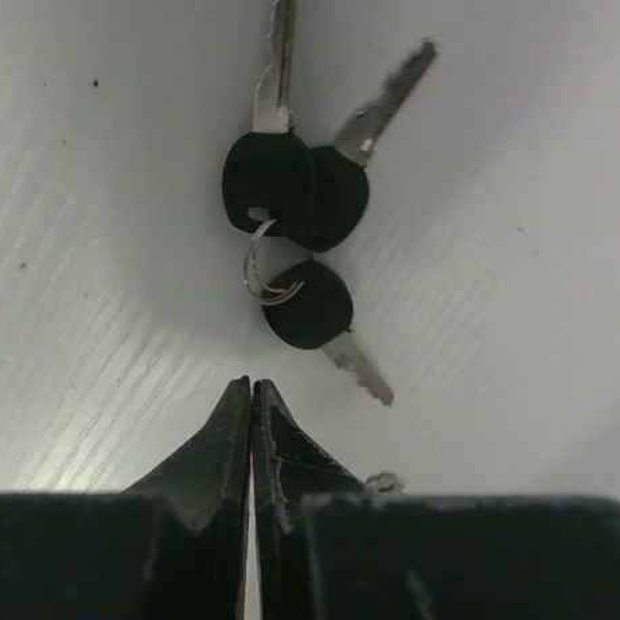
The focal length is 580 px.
Input: If we only count the gripper's forward direction, how far is the thin key seen at (340, 158) from the fingertips?
Output: ~3.7 cm
Input: Do I correct left or right to get aligned with the thin key seen at (340, 158)?
Output: right
